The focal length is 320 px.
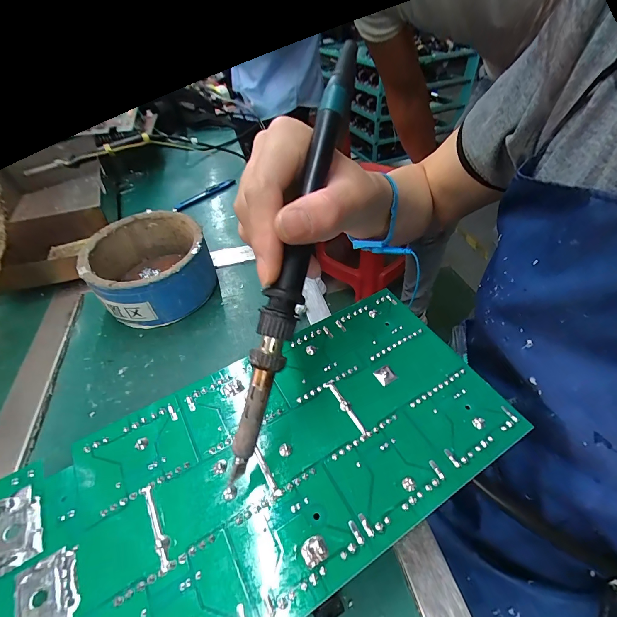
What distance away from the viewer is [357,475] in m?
0.18

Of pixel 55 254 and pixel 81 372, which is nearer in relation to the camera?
pixel 81 372

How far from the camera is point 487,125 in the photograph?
10.67 inches

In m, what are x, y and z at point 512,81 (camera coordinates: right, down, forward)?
(0.157, -0.174, 0.249)

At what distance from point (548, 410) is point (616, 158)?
153mm

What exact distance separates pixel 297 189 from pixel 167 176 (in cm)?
53.3

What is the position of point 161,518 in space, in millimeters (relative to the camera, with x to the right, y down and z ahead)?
(-77, 111, 171)

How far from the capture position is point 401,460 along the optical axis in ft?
0.61

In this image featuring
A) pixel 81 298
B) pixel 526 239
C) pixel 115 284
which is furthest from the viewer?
pixel 81 298

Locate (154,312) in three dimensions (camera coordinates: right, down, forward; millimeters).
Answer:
(-154, 4, 325)

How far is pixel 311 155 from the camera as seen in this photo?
0.17m

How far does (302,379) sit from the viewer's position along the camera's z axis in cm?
22.0

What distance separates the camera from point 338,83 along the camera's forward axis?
172 millimetres

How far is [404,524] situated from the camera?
0.548ft

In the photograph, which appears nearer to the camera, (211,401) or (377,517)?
(377,517)

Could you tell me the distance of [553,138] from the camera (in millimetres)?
222

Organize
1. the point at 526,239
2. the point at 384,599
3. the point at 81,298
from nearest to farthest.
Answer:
1. the point at 384,599
2. the point at 526,239
3. the point at 81,298

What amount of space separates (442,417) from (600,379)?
0.291 ft

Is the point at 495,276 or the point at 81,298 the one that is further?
the point at 81,298

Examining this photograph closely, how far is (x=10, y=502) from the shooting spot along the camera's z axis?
17.6cm

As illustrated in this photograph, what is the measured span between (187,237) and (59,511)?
285mm

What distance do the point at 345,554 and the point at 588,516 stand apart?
0.550 feet

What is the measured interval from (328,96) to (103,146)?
1.642 ft
